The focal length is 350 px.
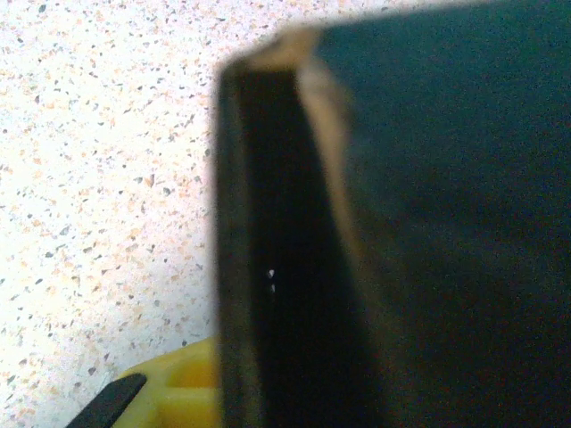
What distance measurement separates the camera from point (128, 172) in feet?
0.526

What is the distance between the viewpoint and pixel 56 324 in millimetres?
140

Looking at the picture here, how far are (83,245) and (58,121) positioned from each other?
65 millimetres

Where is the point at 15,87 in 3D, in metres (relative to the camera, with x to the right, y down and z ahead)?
(-0.135, -0.063, 0.172)

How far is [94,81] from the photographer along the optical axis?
0.174 m

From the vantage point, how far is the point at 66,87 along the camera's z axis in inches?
6.79

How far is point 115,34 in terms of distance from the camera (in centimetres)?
18.3

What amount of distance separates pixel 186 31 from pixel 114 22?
0.128 ft

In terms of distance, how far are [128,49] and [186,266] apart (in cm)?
12.0

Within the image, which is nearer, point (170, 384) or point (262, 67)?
point (170, 384)

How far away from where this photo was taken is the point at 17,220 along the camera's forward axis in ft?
0.498

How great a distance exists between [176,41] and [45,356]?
160 mm

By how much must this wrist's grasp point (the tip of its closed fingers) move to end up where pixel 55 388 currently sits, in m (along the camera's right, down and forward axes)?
(-0.090, 0.033, 0.040)

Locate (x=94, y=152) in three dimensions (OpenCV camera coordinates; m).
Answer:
(-0.090, -0.029, 0.163)

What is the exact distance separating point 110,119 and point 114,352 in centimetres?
10.7

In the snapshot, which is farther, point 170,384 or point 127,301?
point 127,301

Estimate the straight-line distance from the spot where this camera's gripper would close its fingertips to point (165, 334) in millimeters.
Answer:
70

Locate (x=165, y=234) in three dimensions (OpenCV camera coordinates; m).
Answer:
(-0.053, 0.009, 0.152)

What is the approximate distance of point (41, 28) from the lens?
0.183m

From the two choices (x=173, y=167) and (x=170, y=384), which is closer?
(x=170, y=384)

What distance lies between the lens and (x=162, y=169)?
0.161 metres

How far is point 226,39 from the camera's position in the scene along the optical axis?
0.184 metres

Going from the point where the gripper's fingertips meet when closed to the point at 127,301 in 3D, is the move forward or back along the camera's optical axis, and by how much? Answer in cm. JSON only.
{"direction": "forward", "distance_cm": 5.0}

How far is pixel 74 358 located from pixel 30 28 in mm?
171

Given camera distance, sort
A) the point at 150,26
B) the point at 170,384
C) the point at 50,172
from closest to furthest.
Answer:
the point at 170,384
the point at 50,172
the point at 150,26

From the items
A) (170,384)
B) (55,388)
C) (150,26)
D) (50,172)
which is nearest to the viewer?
(170,384)

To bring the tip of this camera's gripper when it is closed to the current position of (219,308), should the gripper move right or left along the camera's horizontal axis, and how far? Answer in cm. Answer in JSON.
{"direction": "left", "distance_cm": 2.8}
